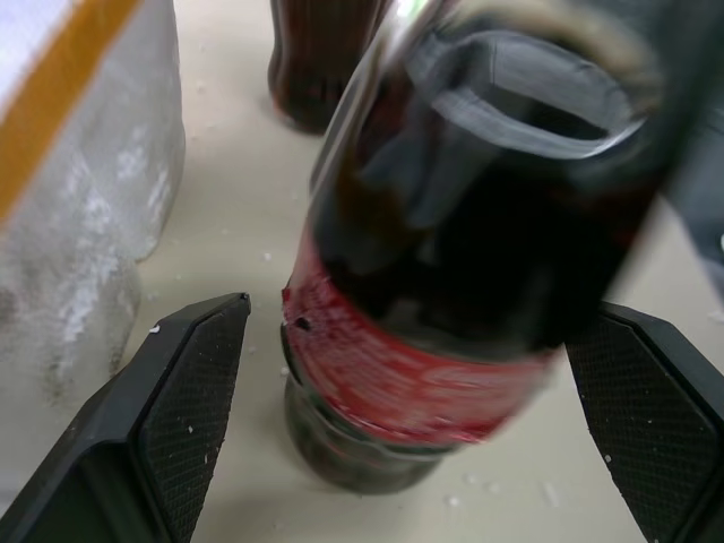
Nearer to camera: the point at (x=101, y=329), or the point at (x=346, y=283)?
the point at (x=346, y=283)
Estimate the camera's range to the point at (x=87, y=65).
~10.6 centimeters
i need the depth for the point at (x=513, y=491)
~14.5 centimeters
